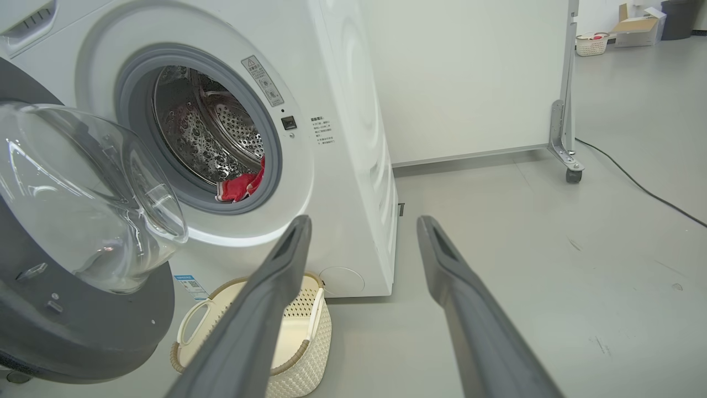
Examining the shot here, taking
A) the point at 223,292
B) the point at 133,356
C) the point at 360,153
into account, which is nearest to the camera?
the point at 133,356

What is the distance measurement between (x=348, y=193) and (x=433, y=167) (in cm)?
76.1

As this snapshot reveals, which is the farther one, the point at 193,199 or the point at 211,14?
the point at 193,199

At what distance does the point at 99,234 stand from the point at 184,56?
296 mm

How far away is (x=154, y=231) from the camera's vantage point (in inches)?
14.71

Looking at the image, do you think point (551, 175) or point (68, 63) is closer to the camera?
point (68, 63)

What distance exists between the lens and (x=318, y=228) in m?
0.545

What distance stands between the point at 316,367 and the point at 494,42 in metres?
1.014

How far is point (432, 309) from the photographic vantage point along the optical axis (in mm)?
592

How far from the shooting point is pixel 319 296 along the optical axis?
1.735 ft

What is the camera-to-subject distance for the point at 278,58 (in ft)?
1.288

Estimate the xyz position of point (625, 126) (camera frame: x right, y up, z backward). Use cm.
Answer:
(105.6, 35.7, -100.2)

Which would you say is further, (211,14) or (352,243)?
(352,243)

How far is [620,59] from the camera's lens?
179.5 centimetres

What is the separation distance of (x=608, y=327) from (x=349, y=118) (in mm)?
574

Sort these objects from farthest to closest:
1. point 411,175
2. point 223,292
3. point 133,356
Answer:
point 411,175 → point 223,292 → point 133,356

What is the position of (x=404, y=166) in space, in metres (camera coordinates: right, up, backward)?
(0.210, 0.219, -1.128)

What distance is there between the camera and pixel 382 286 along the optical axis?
2.047 feet

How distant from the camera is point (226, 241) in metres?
0.625

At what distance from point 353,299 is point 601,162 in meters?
0.915

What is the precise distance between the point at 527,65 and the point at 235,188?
0.944m

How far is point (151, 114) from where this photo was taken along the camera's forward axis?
54.1 cm

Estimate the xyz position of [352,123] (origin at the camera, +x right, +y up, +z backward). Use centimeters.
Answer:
(-0.3, 16.3, -45.9)
